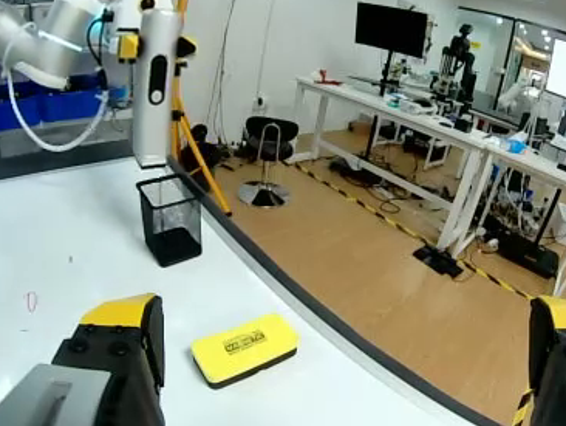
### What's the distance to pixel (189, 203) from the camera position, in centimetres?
Approximately 41.9 centimetres

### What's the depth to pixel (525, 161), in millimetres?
Approximately 1316 millimetres

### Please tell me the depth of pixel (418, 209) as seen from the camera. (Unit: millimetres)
Approximately 2345 millimetres

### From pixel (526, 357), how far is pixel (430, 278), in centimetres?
Approximately 70.7 centimetres

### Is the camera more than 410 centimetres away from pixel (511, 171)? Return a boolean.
False

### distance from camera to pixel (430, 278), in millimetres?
Approximately 1648 millimetres

